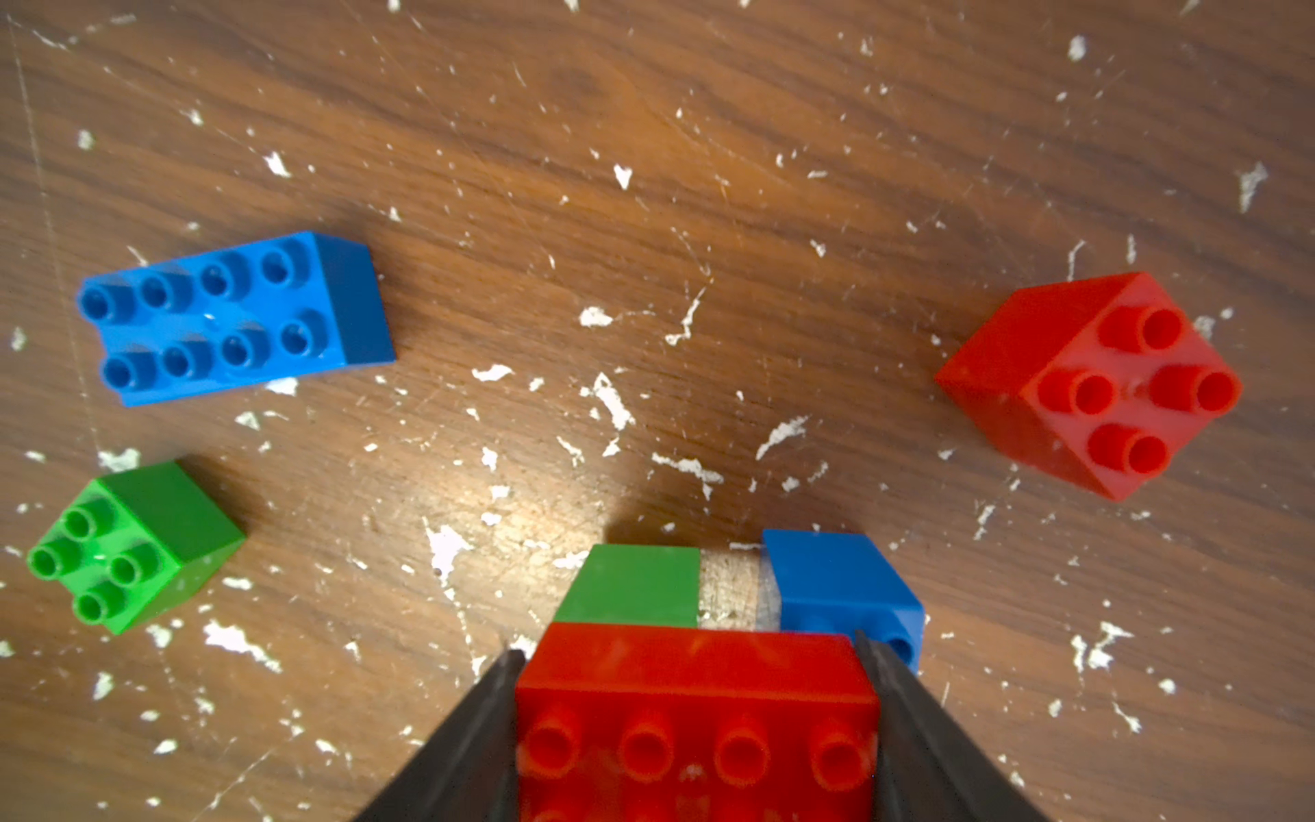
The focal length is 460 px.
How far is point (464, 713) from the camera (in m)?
0.073
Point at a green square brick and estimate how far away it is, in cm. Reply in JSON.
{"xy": [637, 583], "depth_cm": 11.3}
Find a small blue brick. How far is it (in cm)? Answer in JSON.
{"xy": [248, 315], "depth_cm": 11.6}
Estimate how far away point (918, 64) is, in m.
0.119
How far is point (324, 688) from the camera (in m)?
0.152
